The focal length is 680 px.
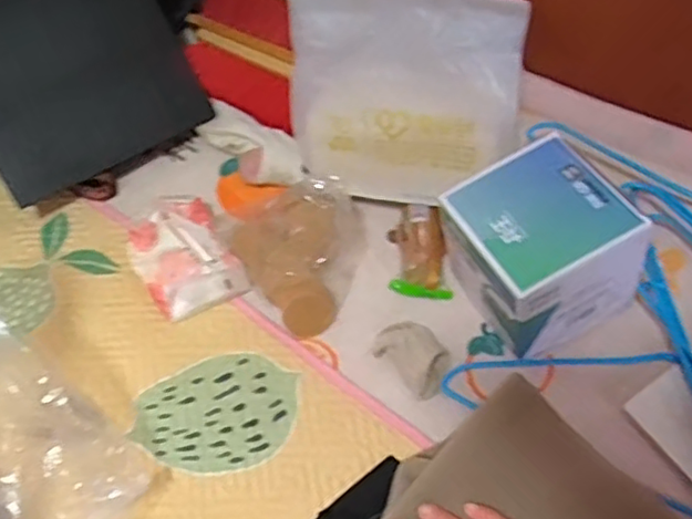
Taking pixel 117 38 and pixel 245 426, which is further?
pixel 117 38

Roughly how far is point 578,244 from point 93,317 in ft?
1.554

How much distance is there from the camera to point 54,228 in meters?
0.761

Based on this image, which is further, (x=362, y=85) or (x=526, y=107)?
(x=526, y=107)

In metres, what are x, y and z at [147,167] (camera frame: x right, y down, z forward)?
(-0.239, -0.111, 0.817)

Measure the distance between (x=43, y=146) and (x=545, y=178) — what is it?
51.6cm

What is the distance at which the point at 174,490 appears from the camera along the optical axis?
0.595 m

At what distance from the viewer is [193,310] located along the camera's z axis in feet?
2.260

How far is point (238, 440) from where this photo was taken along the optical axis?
62.2cm

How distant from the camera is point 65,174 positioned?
0.732 m

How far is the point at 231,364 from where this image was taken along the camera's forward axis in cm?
66.2

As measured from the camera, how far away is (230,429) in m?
0.628

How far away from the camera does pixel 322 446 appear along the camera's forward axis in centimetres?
62.0

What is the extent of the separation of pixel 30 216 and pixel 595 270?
1.975 feet

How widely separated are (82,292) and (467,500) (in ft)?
1.444

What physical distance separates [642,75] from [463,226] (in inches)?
17.14

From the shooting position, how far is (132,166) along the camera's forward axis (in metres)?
0.821

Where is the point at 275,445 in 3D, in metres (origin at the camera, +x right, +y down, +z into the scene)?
(-0.064, 0.167, 0.619)

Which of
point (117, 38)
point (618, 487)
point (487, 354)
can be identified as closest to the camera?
point (618, 487)

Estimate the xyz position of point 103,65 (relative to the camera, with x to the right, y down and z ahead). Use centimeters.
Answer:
(-26.9, -21.5, 74.9)

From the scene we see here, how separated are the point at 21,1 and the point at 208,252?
0.339 m

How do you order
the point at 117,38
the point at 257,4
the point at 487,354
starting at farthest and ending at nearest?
the point at 257,4, the point at 117,38, the point at 487,354
